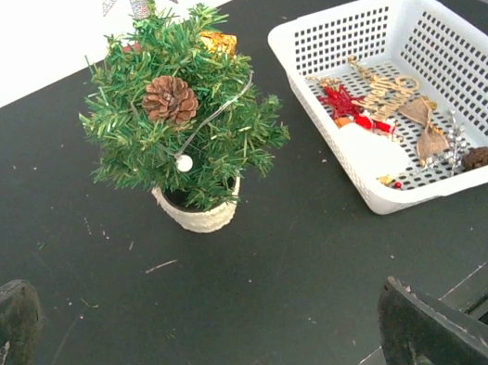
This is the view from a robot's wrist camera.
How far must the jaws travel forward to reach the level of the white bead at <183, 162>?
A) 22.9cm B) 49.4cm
A
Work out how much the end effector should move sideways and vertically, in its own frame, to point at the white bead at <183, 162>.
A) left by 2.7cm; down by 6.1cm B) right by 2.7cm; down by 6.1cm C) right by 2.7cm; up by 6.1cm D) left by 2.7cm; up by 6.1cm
A
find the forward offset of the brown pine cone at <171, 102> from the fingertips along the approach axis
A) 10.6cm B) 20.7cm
B
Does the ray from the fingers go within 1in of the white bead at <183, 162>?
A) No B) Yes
A
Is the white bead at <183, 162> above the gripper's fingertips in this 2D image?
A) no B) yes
B
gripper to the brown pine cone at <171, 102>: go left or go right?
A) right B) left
B
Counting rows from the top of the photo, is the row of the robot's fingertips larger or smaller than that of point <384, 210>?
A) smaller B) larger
B
